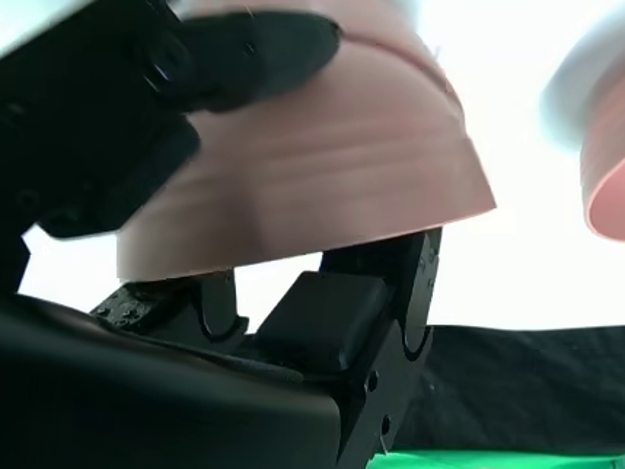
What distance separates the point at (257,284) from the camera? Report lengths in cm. 42.0 cm
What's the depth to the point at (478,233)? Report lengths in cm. 39.5 cm
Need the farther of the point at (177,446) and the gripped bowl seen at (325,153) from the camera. the gripped bowl seen at (325,153)
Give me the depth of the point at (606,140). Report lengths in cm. 24.9 cm
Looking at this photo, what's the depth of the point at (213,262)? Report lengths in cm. 10.8 cm
